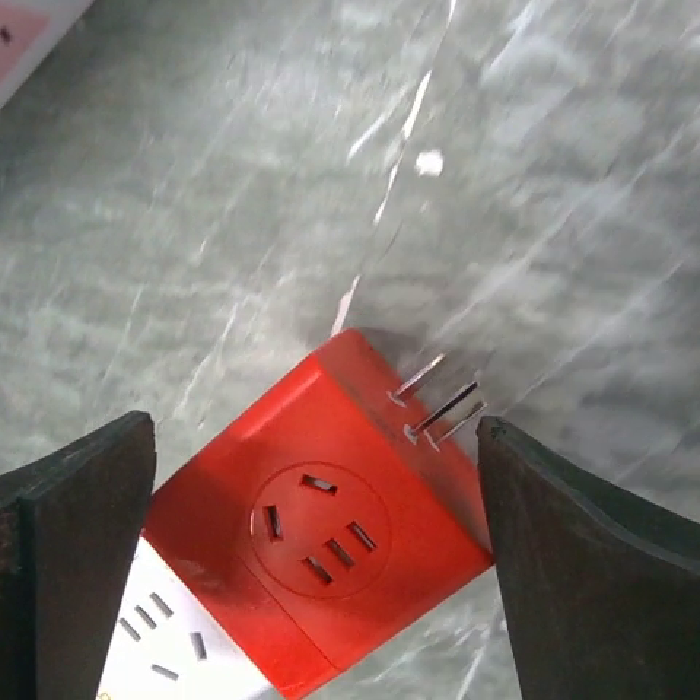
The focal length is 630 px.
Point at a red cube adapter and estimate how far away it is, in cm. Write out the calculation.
Pixel: (315, 524)
Edges: (258, 401), (435, 605)
Span in pixels = √((435 - 258)² + (605 - 401)²) = 270 px
Physical span ≈ 5.8 cm
Depth = focal length × physical span / span in pixels = 630 × 5.8 / 270 = 13.5 cm
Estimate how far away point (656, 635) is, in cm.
6.5
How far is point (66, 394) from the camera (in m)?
0.225
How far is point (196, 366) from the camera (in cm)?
20.7
